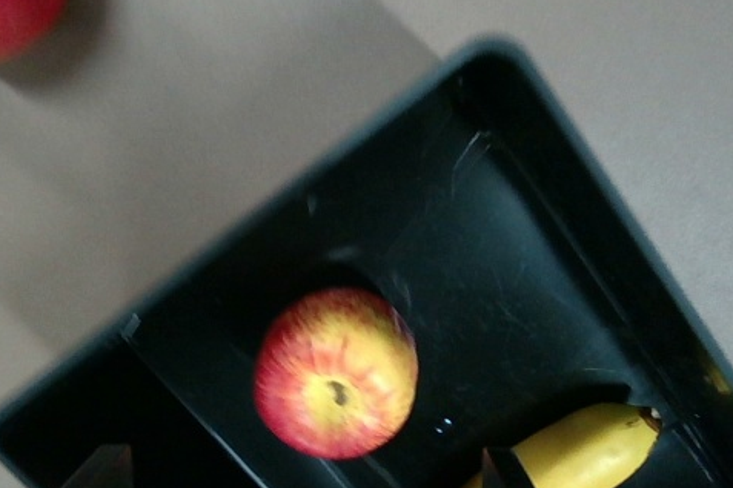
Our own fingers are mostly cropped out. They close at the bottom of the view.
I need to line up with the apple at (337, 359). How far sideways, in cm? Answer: 0.7 cm to the right
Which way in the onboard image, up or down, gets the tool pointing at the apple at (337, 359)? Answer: Up
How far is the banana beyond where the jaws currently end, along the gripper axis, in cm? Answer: 12.3 cm
